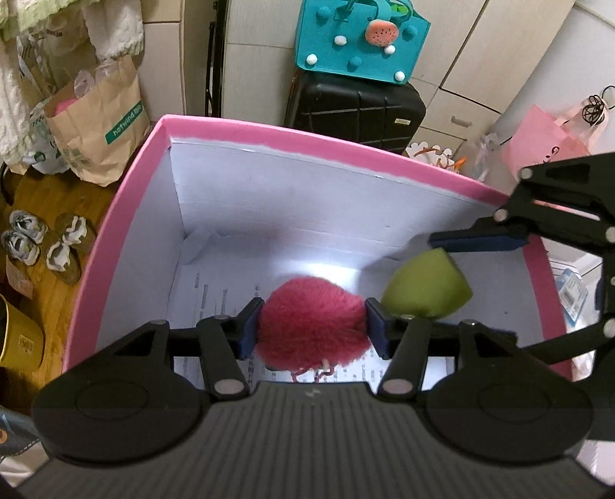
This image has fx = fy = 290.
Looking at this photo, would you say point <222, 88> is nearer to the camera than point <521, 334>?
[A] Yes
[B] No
[B]
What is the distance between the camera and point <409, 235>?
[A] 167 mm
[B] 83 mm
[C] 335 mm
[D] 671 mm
[A]
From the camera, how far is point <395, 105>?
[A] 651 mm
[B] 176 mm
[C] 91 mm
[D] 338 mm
[A]
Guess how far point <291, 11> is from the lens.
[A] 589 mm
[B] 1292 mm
[A]
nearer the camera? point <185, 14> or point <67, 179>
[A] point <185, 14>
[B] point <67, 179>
[A]
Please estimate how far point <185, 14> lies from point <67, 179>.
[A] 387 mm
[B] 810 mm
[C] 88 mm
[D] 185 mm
[B]
